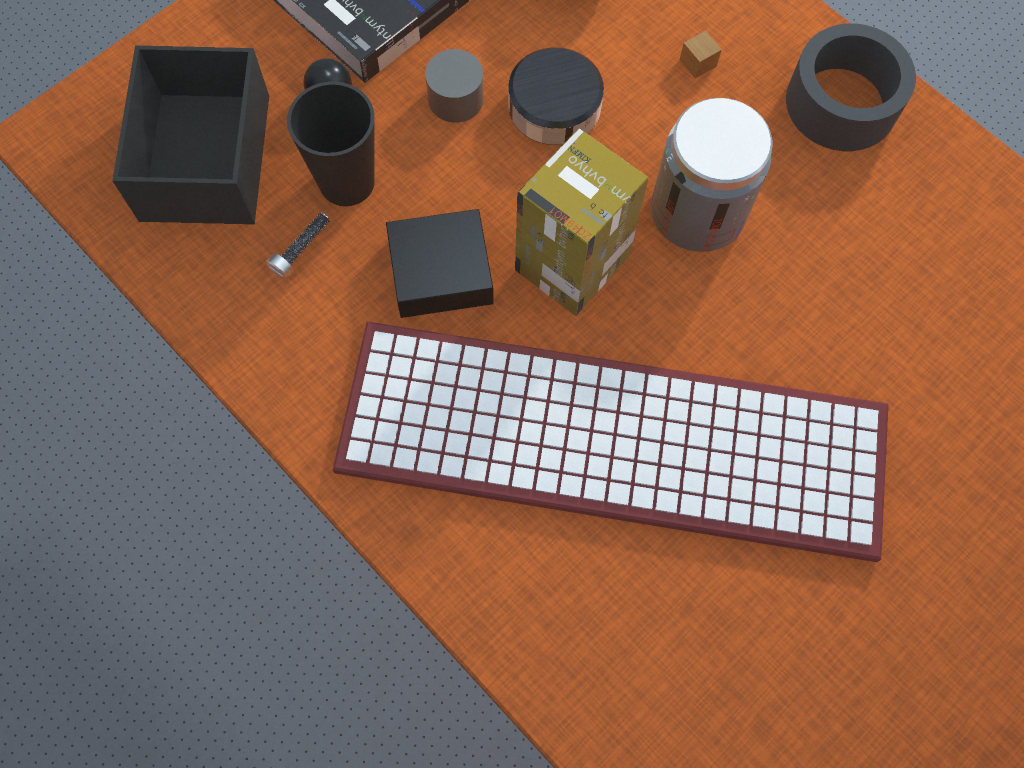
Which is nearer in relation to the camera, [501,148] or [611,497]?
[611,497]

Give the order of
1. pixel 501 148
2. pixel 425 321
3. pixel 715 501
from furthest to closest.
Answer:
pixel 501 148 → pixel 425 321 → pixel 715 501

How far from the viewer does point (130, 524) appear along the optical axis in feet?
5.44

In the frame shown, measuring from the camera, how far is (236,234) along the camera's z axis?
0.94 m

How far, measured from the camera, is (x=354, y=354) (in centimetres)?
90.3

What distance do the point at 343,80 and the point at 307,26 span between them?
97 millimetres

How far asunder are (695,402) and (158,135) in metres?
0.53

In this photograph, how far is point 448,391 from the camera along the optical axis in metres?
0.88

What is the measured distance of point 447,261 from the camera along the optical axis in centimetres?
89.7

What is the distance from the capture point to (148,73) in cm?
94.9

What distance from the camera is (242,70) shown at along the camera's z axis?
3.112 feet

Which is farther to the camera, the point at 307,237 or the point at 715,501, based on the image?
the point at 307,237

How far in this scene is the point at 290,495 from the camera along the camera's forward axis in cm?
167.7

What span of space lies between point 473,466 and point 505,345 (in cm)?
10.8

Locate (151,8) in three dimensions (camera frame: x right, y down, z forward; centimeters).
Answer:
(-66.4, -69.2, 199.0)

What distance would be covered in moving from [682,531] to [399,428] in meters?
0.24

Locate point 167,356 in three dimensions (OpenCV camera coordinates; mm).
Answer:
(-559, -45, 1754)
